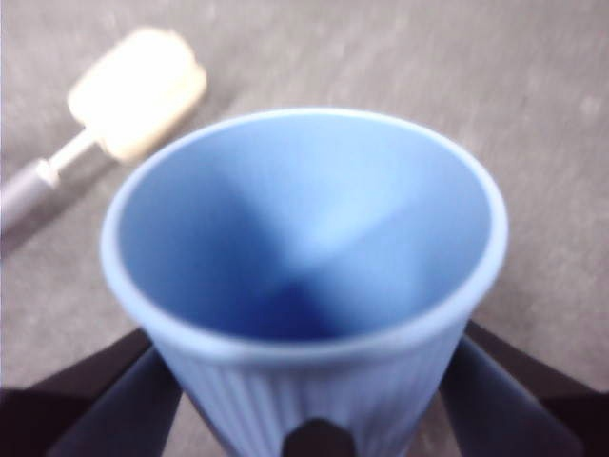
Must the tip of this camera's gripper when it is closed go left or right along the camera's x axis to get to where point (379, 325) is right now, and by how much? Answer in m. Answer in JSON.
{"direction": "right", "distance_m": 0.021}

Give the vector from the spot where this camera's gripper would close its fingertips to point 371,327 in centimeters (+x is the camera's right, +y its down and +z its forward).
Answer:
(1.9, 0.6, 0.3)

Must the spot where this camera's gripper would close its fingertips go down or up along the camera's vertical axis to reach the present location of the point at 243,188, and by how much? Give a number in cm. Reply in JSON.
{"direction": "up", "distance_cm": 3.6}

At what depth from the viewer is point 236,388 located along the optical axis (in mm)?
66

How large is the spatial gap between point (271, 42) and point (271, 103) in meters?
0.091

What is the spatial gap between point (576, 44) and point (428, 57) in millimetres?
112

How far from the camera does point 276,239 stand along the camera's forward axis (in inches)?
5.13

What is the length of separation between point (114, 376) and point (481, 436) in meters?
0.080

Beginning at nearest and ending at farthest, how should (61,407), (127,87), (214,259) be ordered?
(61,407), (214,259), (127,87)

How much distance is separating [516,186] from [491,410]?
17.4cm

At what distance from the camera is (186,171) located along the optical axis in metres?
0.103

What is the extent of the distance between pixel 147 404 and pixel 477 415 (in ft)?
0.246

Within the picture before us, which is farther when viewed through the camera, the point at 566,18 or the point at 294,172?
the point at 566,18

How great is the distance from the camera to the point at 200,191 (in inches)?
4.24

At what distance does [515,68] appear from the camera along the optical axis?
31.4cm

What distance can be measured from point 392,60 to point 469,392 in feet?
0.948

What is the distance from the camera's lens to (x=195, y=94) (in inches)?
10.63

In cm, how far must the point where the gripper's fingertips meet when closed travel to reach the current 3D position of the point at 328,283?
1.0

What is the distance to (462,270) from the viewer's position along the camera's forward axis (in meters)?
0.085

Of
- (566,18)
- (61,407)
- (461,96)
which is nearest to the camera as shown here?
(61,407)

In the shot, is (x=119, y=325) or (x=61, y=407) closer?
(x=61, y=407)

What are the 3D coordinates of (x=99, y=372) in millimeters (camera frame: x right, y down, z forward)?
(-42, 29, 86)

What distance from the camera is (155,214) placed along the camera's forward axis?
0.310 feet

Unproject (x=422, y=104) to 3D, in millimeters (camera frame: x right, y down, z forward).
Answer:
(76, -84, 295)

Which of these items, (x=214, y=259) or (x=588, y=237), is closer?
(x=214, y=259)

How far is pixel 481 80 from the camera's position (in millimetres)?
307

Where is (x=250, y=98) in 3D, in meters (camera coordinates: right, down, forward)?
(-0.045, -0.095, 0.317)
